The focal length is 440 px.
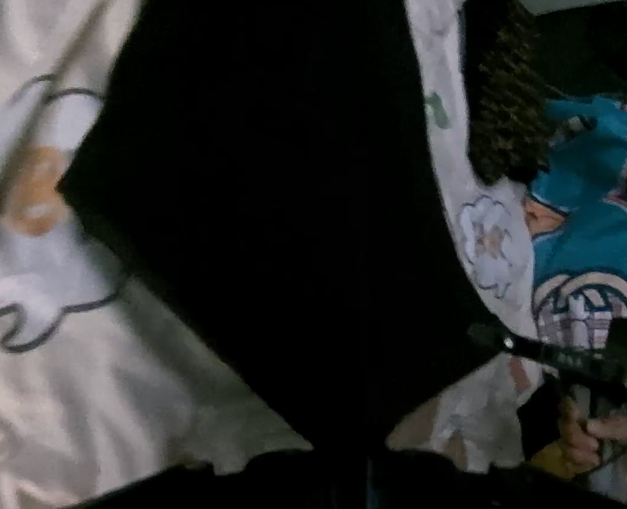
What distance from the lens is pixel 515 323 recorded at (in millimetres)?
602

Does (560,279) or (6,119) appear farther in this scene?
(560,279)

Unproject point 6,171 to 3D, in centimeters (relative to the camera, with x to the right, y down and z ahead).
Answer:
(-15.5, -4.9, 18.2)

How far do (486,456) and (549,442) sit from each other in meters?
0.168

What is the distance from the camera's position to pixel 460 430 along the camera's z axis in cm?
45.7

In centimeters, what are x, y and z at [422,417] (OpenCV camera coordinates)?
(10.6, 15.8, 40.1)

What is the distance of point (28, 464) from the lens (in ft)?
0.538

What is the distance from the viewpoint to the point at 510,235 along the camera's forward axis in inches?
24.27

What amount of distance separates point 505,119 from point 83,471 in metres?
0.597

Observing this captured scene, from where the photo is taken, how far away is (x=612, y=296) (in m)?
0.550

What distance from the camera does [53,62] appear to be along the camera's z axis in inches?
7.53

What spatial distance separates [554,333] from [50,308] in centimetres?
67.9

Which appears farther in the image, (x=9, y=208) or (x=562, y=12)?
(x=562, y=12)

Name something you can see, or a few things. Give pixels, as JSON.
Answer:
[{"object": "black garment", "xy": [279, 195]}]

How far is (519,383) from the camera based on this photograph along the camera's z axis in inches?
23.63

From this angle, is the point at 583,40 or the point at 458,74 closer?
the point at 458,74

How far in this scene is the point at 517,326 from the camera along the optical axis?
2.003 ft

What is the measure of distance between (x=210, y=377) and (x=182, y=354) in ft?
0.074
